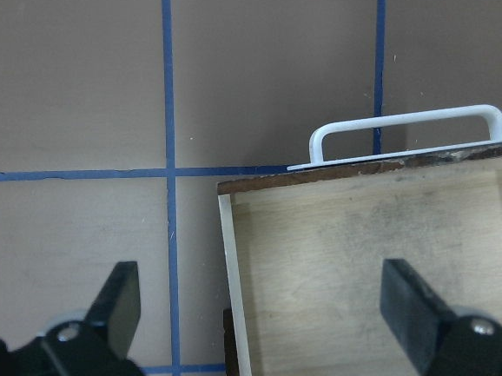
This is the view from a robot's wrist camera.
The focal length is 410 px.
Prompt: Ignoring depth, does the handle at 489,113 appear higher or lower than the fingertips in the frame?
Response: Higher.

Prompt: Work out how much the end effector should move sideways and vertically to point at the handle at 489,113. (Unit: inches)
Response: 7.8 inches to the right / 1.8 inches up.

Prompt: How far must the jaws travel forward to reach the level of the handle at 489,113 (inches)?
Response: Approximately 7.7 inches.

